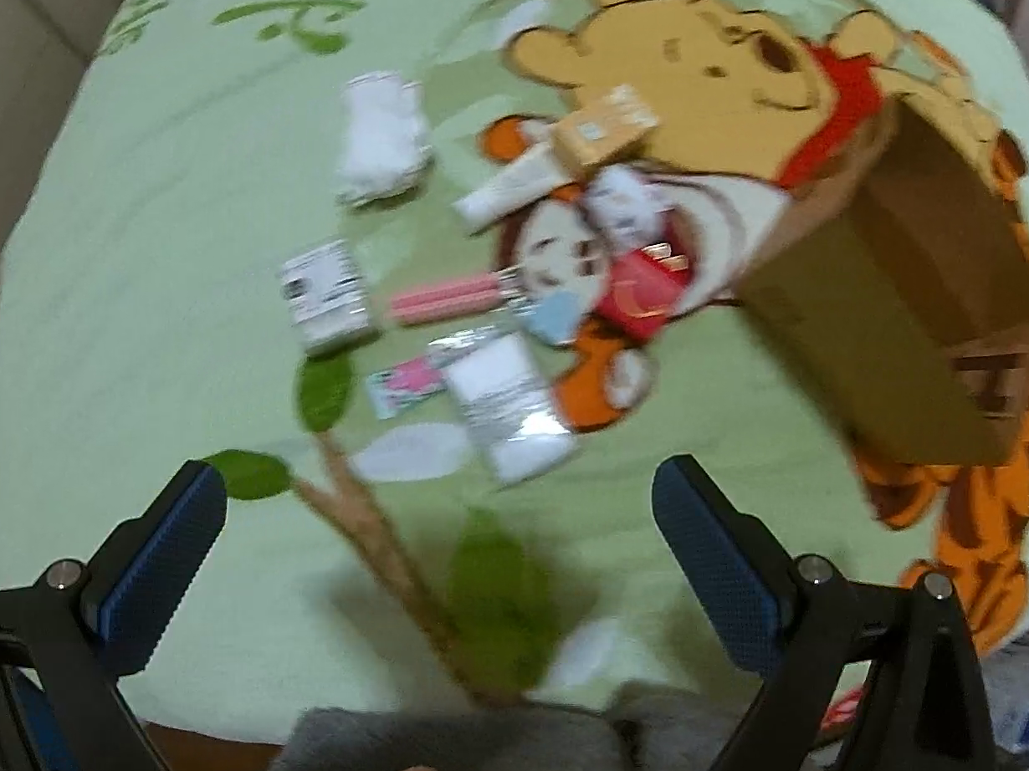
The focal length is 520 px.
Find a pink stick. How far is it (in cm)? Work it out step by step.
Position in the image: (445, 304)
Endpoints: (389, 313), (500, 288)
Size in the image = sqrt((500 - 389)^2 + (313 - 288)^2) = 114 px
Actual size ≈ 8.5 cm
Distance = focal length * actual size / size in the image = 520 * 8.5 / 114 = 38.8 cm
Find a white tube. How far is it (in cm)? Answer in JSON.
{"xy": [508, 189], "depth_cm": 39.9}
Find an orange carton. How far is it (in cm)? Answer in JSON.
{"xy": [606, 125], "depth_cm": 37.7}
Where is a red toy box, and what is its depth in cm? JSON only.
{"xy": [647, 288], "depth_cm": 34.8}
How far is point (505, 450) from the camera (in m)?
0.34
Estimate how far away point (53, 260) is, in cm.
45.2
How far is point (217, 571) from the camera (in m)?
0.36
